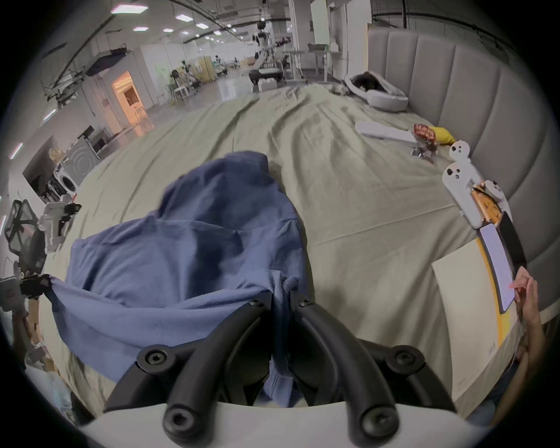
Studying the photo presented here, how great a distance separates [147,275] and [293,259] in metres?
0.191

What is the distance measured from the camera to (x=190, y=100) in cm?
328.7

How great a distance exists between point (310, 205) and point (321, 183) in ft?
0.145

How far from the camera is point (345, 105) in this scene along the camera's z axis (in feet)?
1.301

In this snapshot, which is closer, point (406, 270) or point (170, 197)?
point (406, 270)

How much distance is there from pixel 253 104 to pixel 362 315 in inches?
24.45

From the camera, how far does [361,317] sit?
0.421 feet

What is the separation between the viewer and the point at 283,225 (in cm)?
17.9

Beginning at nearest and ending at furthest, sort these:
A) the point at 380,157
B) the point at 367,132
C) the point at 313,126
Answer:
the point at 380,157 → the point at 367,132 → the point at 313,126

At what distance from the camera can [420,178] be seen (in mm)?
213

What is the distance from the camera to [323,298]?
14.4 centimetres

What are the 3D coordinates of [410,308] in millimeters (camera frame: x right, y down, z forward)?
(134, 87, 122)

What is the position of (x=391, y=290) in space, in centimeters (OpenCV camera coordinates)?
(11.4, 6.7, 13.7)

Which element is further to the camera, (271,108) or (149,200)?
(271,108)

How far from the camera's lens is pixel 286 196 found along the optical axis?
0.696 ft

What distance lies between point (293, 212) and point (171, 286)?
16.9 centimetres

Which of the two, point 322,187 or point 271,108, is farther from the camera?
point 271,108

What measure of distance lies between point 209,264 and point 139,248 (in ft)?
0.449

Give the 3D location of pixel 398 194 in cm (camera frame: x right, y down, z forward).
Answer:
(17.4, -4.4, 20.0)

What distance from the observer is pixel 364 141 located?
0.277 meters

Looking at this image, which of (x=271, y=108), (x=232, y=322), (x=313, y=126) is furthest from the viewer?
(x=271, y=108)

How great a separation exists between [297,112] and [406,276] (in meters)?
0.439

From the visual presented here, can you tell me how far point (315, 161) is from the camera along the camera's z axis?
0.829ft
